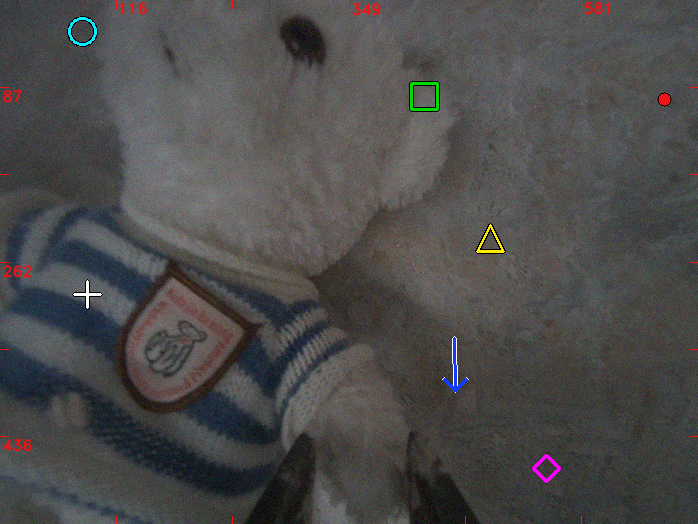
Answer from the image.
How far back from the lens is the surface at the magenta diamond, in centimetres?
12.9
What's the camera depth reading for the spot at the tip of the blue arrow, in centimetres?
14.5
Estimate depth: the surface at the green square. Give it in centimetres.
13.4
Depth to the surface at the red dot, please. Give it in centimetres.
15.9
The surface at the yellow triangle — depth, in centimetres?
16.0
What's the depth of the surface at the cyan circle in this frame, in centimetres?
27.9
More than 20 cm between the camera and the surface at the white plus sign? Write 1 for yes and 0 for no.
0
